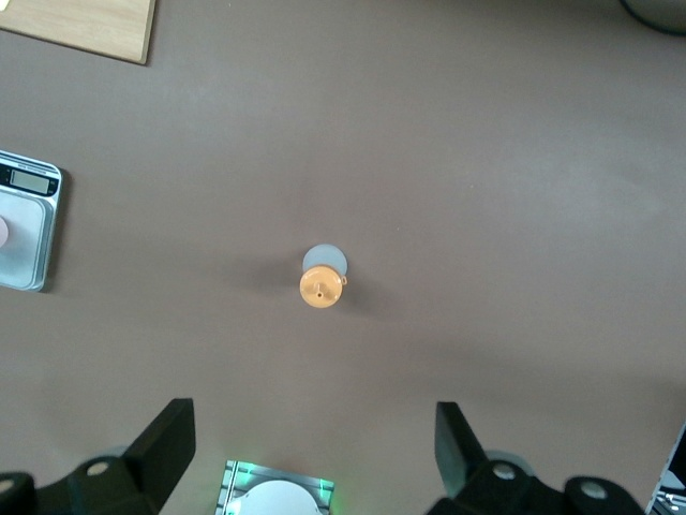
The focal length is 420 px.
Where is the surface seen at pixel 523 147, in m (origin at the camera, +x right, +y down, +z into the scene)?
(0.280, -0.177, 0.652)

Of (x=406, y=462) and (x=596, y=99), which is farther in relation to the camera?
(x=406, y=462)

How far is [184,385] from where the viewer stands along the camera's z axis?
27.74 inches

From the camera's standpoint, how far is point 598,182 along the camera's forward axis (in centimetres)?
66.3

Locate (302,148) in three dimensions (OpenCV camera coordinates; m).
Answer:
(-0.067, -0.173, 0.645)

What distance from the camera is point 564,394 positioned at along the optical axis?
2.367ft

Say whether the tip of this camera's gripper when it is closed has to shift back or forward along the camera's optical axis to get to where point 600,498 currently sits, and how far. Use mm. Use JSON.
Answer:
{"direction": "back", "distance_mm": 72}

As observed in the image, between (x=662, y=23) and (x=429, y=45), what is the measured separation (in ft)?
1.168

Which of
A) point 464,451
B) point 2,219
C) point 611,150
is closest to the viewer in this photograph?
point 464,451

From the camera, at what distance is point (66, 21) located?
59.4 centimetres

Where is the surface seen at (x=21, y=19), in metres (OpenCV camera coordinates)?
(-0.464, -0.343, 0.592)

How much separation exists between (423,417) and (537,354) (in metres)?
0.224

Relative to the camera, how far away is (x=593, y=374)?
2.351ft

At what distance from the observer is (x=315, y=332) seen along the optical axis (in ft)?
2.277

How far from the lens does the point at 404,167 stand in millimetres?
653

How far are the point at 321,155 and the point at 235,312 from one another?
0.292 m

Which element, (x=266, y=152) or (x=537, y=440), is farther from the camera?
(x=537, y=440)

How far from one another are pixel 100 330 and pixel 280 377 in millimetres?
309

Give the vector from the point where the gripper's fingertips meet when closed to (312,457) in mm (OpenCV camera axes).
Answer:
(-49, 291, 568)

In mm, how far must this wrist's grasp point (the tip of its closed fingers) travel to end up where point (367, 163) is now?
532

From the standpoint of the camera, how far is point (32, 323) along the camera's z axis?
2.234 ft

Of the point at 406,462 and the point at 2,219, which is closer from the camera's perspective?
the point at 2,219

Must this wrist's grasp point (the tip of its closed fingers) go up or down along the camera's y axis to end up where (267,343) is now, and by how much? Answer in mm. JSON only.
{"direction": "down", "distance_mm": 82}

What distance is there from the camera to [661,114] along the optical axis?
648 mm

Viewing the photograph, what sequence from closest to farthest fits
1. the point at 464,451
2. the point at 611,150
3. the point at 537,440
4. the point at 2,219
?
1. the point at 464,451
2. the point at 2,219
3. the point at 611,150
4. the point at 537,440

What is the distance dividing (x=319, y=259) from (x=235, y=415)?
32.0cm

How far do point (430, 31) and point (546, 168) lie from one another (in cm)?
27.9
